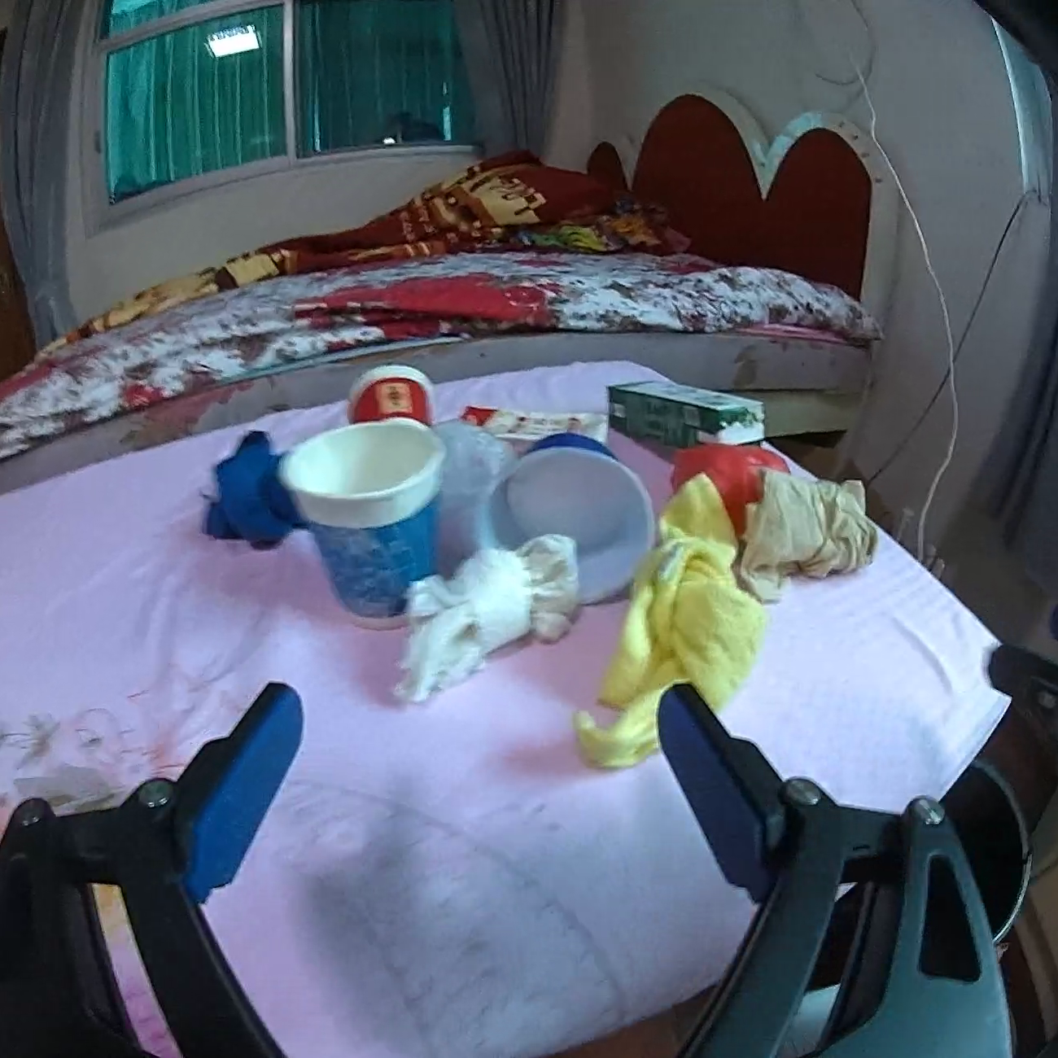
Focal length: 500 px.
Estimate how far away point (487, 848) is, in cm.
15.6
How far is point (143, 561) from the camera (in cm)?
29.5
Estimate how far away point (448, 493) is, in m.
0.251
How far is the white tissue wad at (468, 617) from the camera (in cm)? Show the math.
Real size ≈ 8.3 cm
Edges: (405, 647), (578, 565)
Apparent size = √((578 - 405)² + (647 - 565)²) = 191 px
Depth = focal length × real size / apparent size = 500 × 8.3 / 191 = 21.7 cm
